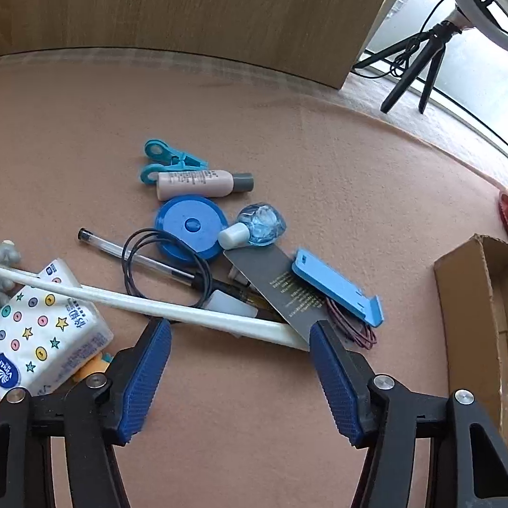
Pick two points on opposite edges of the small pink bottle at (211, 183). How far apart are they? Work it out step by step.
Physical size ≈ 7.3 cm
Opposite edges: (155, 187), (254, 180)
Size in the image = √((254 − 155)² + (187 − 180)²) = 99 px
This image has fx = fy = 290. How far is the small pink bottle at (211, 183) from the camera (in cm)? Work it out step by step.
Distance = focal length × physical size / size in the image = 290 × 7.3 / 99 = 21.4 cm
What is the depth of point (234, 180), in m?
0.211
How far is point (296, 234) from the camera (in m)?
0.224
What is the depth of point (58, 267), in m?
0.138
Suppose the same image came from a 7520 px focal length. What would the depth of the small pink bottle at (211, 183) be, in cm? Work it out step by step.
Distance = focal length × physical size / size in the image = 7520 × 7.3 / 99 = 554.5 cm
